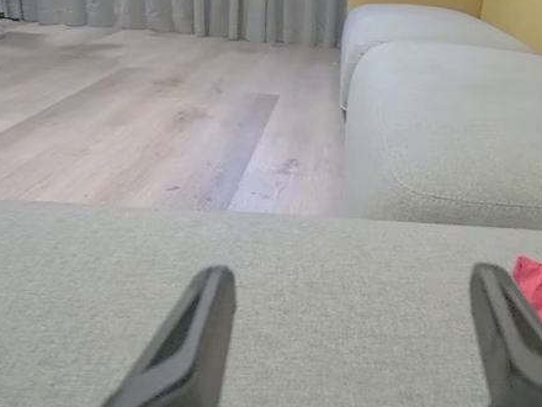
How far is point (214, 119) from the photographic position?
208.4 cm

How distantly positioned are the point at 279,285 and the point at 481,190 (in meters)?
0.363

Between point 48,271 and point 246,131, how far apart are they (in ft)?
5.336

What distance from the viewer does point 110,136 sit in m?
1.845

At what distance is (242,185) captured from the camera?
152.0 cm

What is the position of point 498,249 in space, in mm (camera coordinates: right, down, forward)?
(159, 32, 404)

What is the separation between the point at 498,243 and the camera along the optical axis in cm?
42.2

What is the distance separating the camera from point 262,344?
293 mm

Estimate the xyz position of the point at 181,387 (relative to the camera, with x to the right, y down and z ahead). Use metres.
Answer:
(-0.011, 0.023, 0.077)

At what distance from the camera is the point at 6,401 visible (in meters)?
0.261

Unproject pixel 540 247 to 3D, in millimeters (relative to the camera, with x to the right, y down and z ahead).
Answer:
(195, 31, 414)

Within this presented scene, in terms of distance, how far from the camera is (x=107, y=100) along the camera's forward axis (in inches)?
87.45

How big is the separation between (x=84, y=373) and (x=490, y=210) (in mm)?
463

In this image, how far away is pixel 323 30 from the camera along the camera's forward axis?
366.4cm

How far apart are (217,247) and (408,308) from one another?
0.136 m

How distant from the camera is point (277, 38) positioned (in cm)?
371.8
